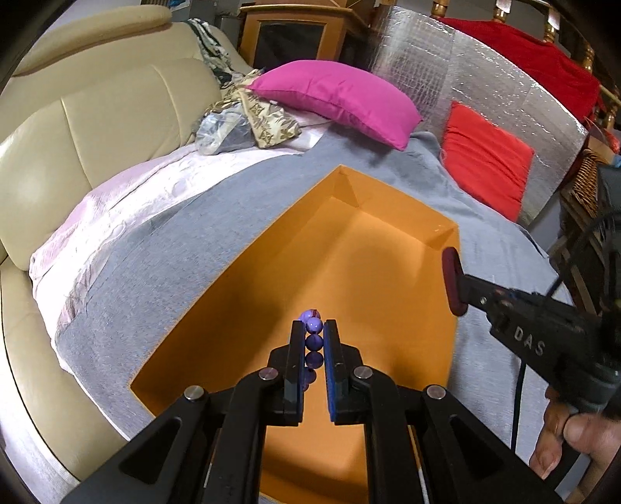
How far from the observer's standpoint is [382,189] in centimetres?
32.2

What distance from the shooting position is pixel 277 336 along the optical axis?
210 millimetres

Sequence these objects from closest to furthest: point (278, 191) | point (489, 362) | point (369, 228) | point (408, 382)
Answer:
1. point (408, 382)
2. point (489, 362)
3. point (369, 228)
4. point (278, 191)

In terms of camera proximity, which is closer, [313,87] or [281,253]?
[281,253]

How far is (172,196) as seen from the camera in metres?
0.314

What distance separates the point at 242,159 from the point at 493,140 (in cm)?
88.4

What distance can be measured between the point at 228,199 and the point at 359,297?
0.757 ft

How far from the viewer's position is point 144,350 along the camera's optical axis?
0.180 meters

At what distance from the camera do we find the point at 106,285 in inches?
8.17

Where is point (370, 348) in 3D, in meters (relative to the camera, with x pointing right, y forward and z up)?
(0.059, 0.218, -0.080)

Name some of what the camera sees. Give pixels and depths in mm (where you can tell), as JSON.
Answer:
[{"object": "orange box", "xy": [248, 271], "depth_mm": 219}, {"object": "purple bead bracelet", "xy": [312, 341]}]

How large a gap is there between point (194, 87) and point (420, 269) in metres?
0.647

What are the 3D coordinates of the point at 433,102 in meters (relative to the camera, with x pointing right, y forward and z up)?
(0.496, 0.694, 0.660)

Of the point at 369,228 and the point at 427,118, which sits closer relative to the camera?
the point at 369,228

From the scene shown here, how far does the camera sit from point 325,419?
0.169 meters

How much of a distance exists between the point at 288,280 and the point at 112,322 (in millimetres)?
206

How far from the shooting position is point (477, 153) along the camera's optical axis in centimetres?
63.2

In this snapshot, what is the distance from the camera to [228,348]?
0.633 ft
